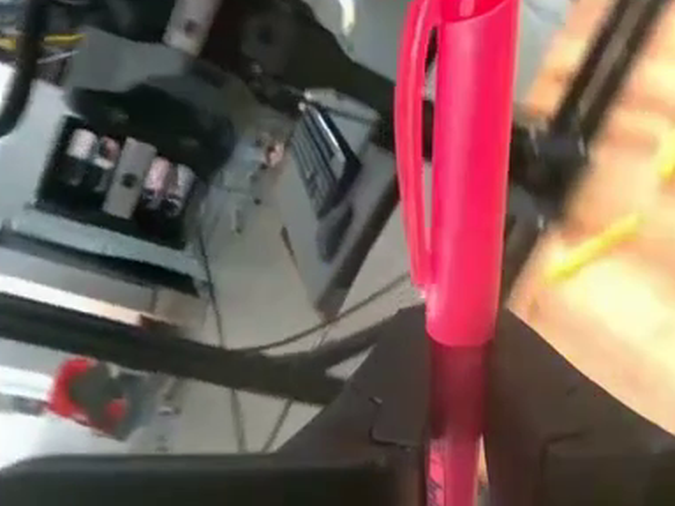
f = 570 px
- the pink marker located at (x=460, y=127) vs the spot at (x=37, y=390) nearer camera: The pink marker located at (x=460, y=127)
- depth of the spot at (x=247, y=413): 3.88 m
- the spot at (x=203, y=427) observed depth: 4.57 m
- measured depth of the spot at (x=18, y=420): 5.39 m
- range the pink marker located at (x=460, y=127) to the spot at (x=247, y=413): 4.00 m
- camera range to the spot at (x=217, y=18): 0.23 m
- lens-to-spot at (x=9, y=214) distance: 5.51 m
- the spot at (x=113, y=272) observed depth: 5.68 m
